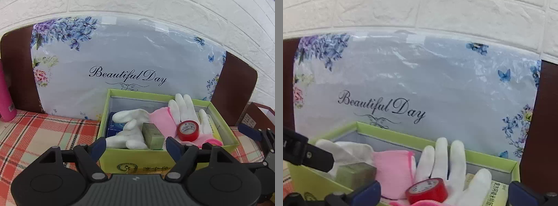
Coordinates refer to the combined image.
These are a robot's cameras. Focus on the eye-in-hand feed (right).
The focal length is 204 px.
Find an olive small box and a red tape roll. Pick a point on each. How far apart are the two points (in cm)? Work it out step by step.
Olive small box: at (357, 174), depth ≈ 20.7 cm
Red tape roll: at (428, 190), depth ≈ 21.1 cm
Offset in the image plane ≈ 8.1 cm
Depth offset = 21.1 - 20.7 = 0.4 cm
Total distance = √(offset in the image plane² + depth offset²) = √(8.1² + 0.4²) = 8.1 cm
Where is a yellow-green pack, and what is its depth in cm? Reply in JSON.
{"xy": [493, 199], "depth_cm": 23.4}
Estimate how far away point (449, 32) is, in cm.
28.7
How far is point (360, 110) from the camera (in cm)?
33.1
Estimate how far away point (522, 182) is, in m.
0.294
